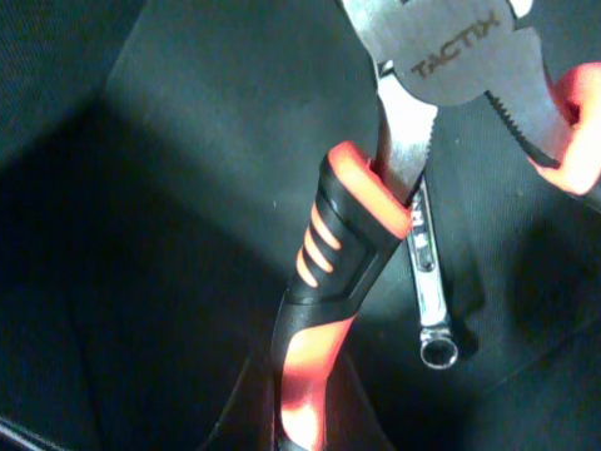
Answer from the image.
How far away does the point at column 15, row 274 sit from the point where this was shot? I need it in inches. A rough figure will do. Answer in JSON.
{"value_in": 5}
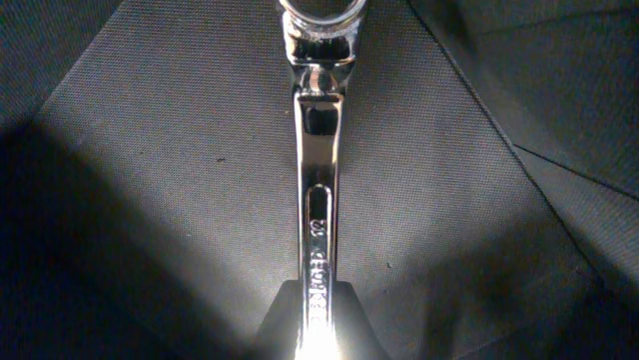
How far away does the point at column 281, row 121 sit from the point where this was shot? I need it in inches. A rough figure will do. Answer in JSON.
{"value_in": 5}
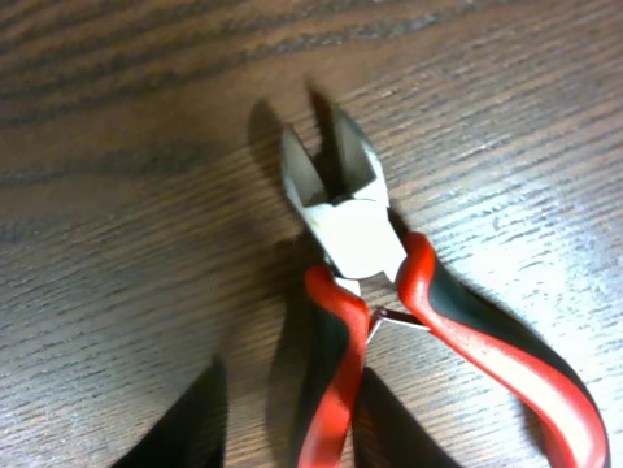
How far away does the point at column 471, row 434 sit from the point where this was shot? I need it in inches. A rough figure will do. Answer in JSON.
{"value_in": 4}
